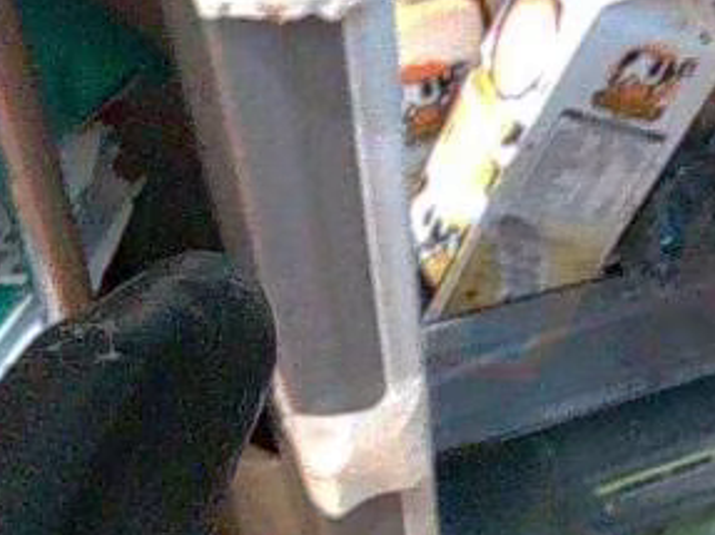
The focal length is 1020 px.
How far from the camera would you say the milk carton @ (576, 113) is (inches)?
Looks like 15.1 inches.
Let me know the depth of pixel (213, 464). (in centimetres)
9.4 centimetres.
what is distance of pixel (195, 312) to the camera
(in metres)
About 0.092 metres from the camera.
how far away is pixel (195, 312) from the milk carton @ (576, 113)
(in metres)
It comes to 0.314 metres.
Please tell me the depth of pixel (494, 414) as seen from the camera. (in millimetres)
That's 493 millimetres.
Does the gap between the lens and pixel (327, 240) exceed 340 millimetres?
Nope
